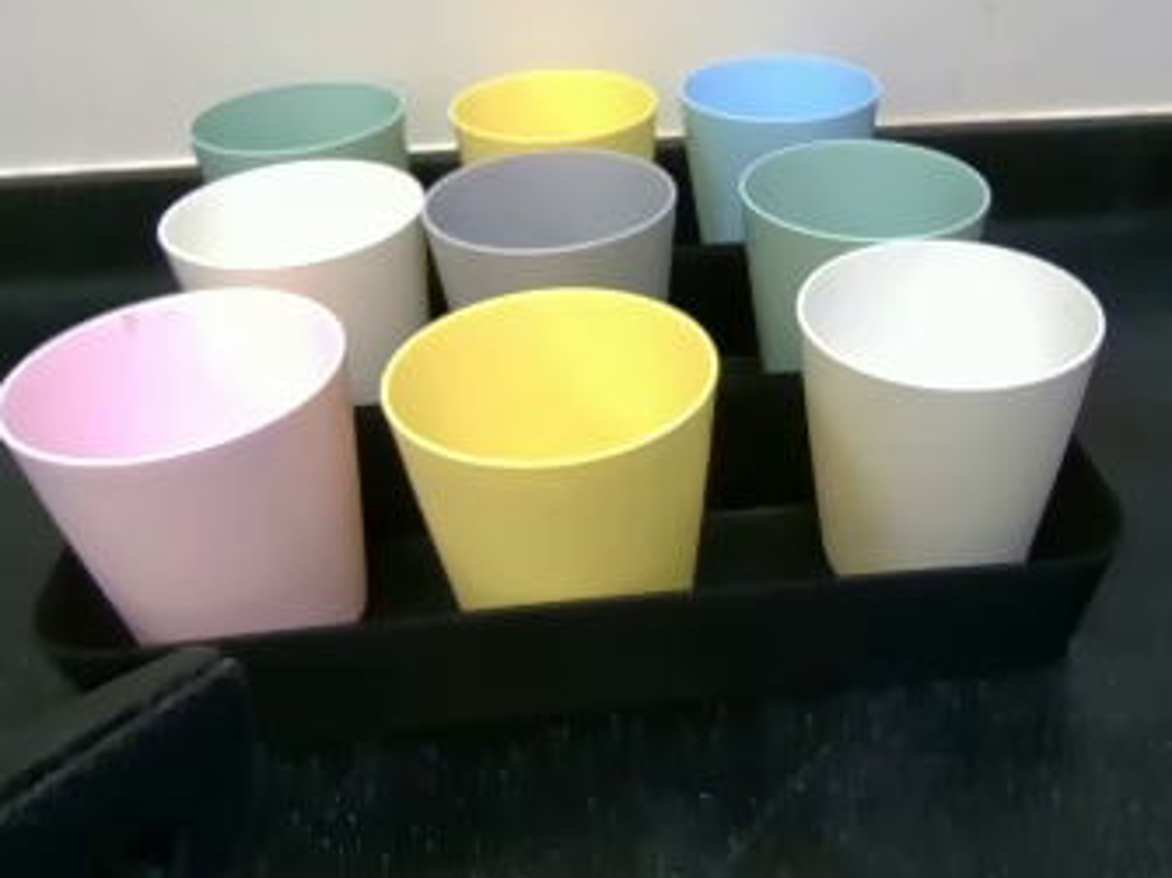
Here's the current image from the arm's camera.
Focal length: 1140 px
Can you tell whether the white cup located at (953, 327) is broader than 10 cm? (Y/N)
N
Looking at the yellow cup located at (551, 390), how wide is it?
Somewhere near 6.5 cm.
